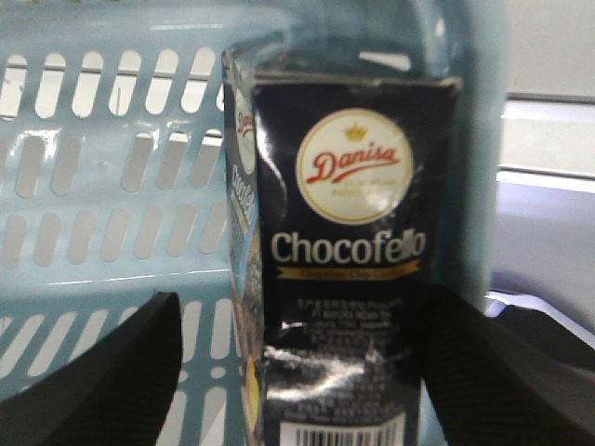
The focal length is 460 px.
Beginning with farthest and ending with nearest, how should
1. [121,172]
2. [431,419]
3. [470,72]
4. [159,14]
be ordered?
1. [121,172]
2. [159,14]
3. [431,419]
4. [470,72]

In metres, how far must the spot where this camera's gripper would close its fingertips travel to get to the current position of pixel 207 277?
0.16

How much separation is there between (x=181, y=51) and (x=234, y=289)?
0.400 ft

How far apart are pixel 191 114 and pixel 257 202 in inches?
6.36

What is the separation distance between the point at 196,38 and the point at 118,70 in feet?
0.14

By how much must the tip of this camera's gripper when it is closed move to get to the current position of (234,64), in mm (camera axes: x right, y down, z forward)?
(-23, -82, 45)

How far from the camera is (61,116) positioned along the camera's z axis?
9.29 inches

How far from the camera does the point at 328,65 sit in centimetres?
10.8

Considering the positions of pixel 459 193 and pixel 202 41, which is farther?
pixel 202 41

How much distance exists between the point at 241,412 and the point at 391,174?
0.473 feet

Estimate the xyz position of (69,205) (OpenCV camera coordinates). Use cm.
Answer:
(-12.6, -0.2, 25.2)

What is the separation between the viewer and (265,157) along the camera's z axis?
0.09 metres

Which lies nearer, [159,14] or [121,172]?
[159,14]

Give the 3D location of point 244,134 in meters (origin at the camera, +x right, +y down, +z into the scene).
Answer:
(-0.014, -0.020, 0.121)

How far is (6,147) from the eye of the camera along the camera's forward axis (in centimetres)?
23.8

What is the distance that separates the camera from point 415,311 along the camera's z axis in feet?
0.34

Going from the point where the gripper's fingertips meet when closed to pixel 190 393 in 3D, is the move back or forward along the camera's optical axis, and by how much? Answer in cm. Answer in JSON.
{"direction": "forward", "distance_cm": 8.3}

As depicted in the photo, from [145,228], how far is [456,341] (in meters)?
0.20

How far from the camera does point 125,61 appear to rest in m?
0.23

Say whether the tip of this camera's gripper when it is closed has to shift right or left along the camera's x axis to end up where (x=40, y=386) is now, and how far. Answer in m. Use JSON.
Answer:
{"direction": "left", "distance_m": 0.041}

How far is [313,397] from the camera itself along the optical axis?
0.340 ft

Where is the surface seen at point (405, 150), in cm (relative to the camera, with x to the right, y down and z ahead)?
(2.1, -1.2, 9.1)

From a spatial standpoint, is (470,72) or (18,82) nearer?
(470,72)

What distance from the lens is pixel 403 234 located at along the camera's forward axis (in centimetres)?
9.6

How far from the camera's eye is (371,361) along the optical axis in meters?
0.10

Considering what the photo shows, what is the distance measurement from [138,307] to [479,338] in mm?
210

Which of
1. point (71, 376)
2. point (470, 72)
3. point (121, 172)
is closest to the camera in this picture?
point (71, 376)
